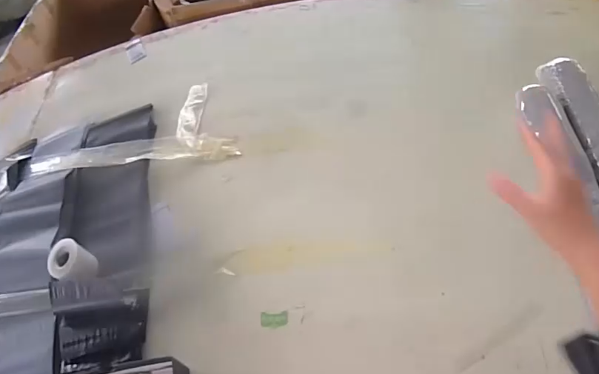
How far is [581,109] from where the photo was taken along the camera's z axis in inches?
27.12

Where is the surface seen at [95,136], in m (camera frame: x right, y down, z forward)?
(-0.436, -0.124, 0.904)

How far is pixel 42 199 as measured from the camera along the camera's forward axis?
78.9 cm

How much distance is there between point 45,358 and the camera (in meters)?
0.623

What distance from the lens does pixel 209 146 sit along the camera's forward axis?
0.831 meters

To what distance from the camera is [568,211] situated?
358 mm

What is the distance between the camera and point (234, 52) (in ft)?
3.266

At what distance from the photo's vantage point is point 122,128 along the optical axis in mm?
904

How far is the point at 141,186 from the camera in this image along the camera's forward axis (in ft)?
2.652

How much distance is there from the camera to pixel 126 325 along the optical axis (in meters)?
0.633
